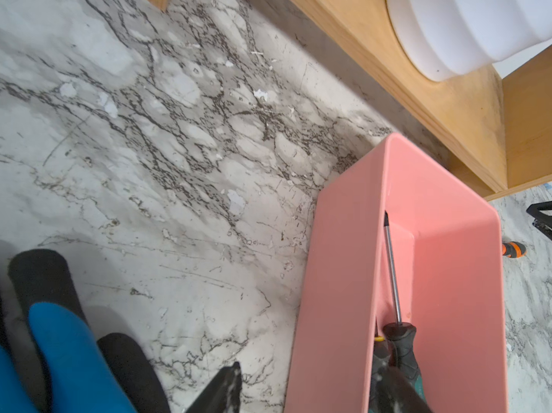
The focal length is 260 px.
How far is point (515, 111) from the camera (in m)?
0.296
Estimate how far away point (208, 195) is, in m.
0.178
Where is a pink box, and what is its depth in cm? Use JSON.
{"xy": [446, 230], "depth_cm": 25.6}
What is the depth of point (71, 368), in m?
0.104
